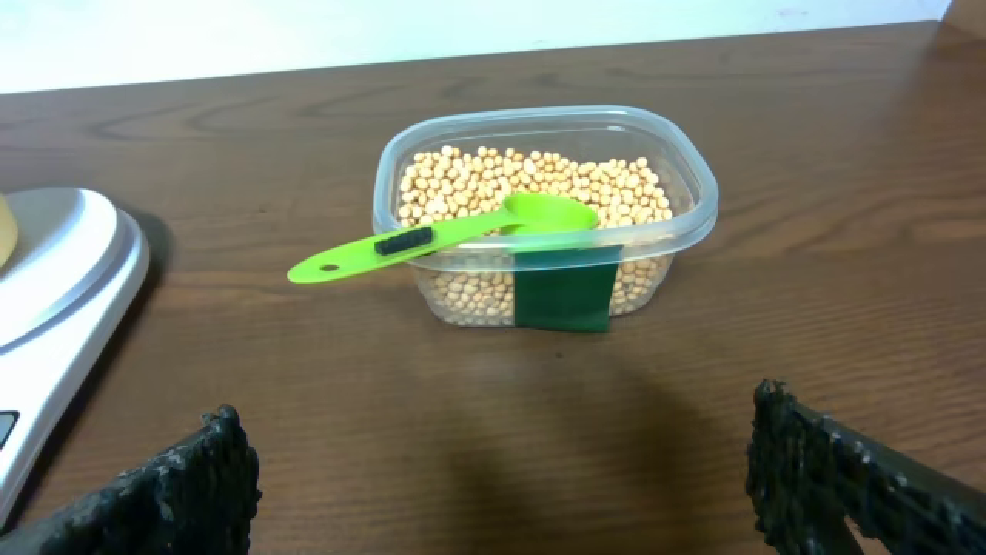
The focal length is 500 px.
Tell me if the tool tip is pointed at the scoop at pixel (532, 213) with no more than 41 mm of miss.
yes
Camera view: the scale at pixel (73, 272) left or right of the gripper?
Hmm, left.
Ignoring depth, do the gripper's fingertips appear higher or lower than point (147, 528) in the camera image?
In the camera image, the gripper's fingertips appear higher than point (147, 528).
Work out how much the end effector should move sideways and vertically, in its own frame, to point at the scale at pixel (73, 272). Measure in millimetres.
Shift 220 mm left and 36 mm down.
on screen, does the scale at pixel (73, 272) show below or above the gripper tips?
In the shot, the scale at pixel (73, 272) is above the gripper tips.
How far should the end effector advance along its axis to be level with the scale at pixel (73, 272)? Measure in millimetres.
About 165 mm along the axis.
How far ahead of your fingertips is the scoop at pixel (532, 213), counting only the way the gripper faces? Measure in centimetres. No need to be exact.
Around 16 cm forward.
